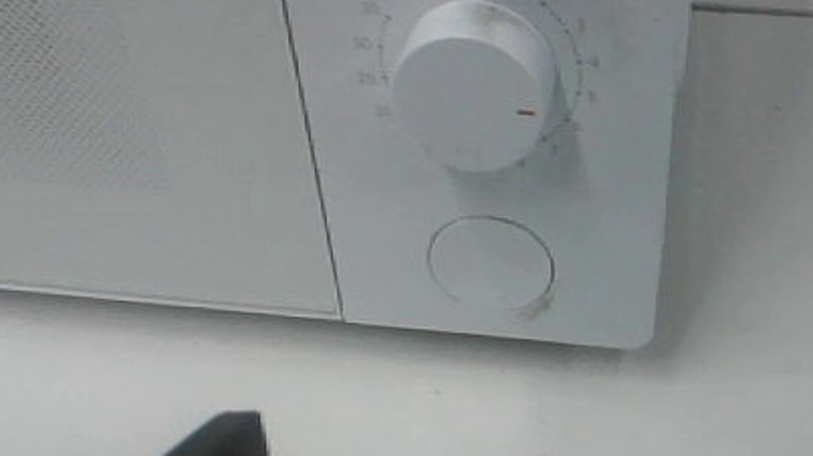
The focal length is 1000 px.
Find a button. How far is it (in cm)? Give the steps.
Location: (487, 267)
Edges: (431, 248), (554, 279)
Size in pixels = √((554 - 431)² + (279 - 248)²) = 127 px
Physical size ≈ 3.5 cm
Depth = focal length × physical size / size in pixels = 1000 × 3.5 / 127 = 27.6 cm
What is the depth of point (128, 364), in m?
0.288
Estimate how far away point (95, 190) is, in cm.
27.6
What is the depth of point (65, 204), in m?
0.281
